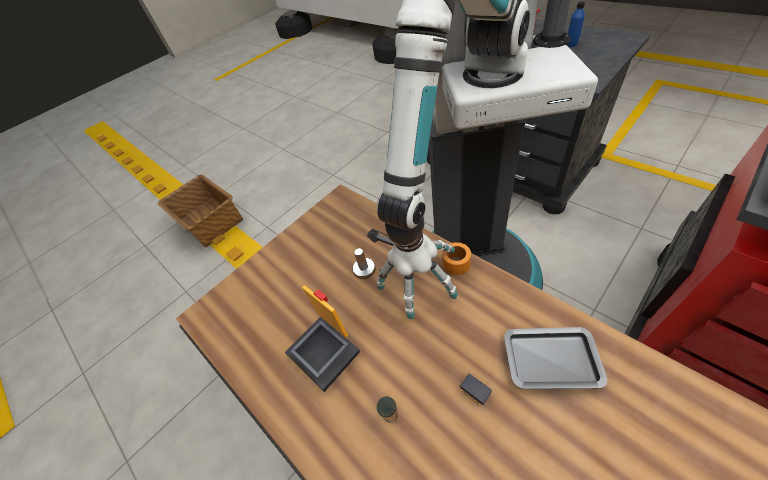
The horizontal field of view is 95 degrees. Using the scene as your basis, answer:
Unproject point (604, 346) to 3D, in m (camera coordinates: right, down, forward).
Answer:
(0.441, 0.213, 0.711)

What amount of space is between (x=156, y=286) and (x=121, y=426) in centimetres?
78.2

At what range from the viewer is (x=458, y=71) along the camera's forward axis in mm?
913

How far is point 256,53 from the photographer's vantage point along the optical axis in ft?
13.92

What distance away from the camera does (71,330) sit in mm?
2009

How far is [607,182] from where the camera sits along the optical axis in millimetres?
2120

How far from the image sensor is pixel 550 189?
76.82 inches

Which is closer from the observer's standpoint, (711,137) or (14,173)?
(711,137)

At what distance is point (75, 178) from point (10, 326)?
4.834 ft

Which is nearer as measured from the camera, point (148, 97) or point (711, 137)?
point (711, 137)

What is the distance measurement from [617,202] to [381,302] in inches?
70.96

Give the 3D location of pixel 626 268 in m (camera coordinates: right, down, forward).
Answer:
(1.191, 0.140, 1.745)

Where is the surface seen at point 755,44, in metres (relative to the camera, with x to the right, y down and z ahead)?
(2.940, -1.547, 2.812)

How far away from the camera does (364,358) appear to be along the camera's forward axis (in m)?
0.77

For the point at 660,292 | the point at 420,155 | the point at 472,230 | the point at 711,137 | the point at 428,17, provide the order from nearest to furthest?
the point at 428,17 → the point at 420,155 → the point at 660,292 → the point at 472,230 → the point at 711,137

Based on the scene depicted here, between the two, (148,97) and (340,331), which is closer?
(340,331)

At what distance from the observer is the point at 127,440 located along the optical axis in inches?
61.94

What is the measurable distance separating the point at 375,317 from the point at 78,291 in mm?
2317

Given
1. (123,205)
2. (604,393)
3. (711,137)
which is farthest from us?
(123,205)

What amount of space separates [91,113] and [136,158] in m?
1.43

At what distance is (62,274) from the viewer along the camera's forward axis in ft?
7.58

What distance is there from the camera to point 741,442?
583 millimetres

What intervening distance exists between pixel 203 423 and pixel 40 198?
2699 mm
